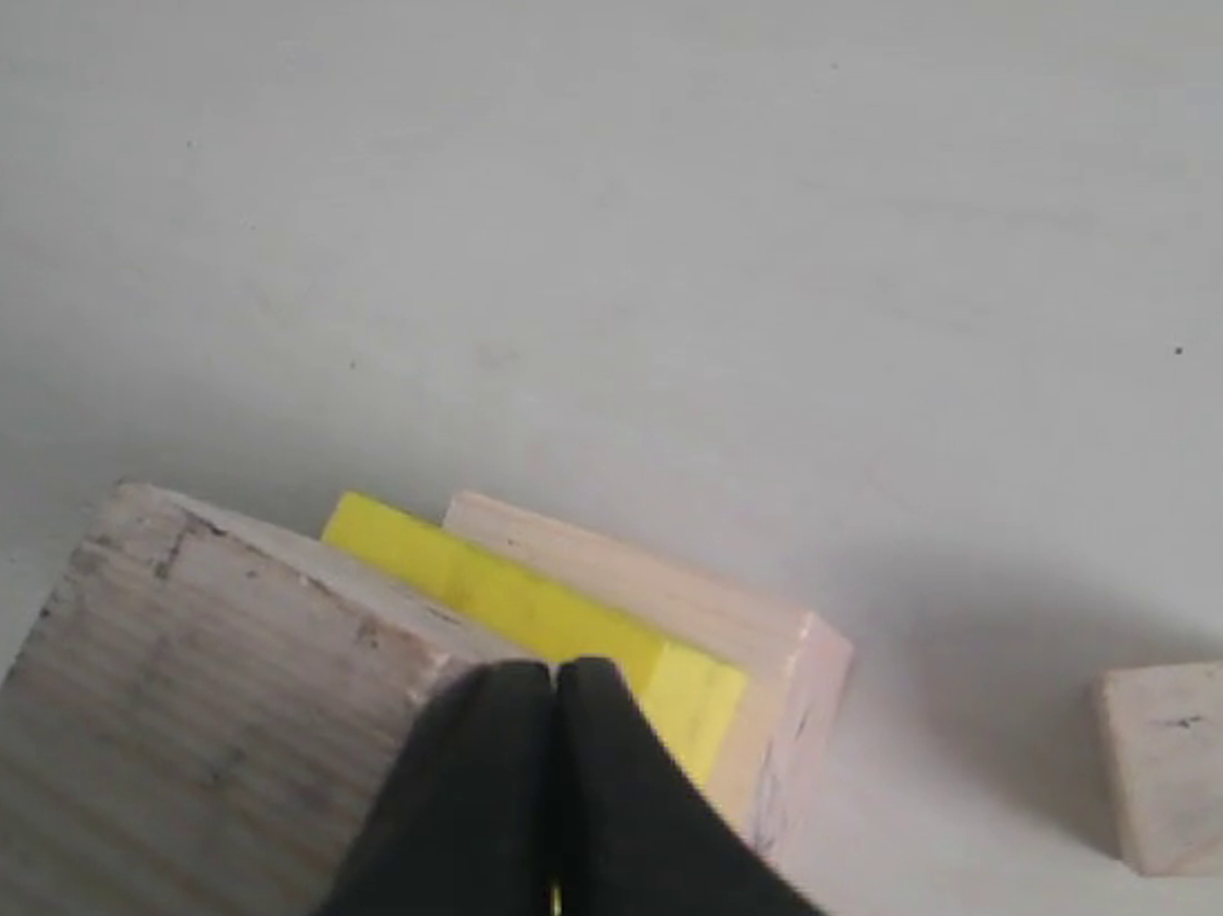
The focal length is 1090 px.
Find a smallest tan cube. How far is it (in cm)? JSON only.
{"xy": [1179, 723], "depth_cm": 21.4}
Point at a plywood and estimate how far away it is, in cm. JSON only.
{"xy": [219, 680], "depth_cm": 11.8}
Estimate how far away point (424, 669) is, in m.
0.110
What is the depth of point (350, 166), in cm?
38.4
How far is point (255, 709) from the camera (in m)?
0.115
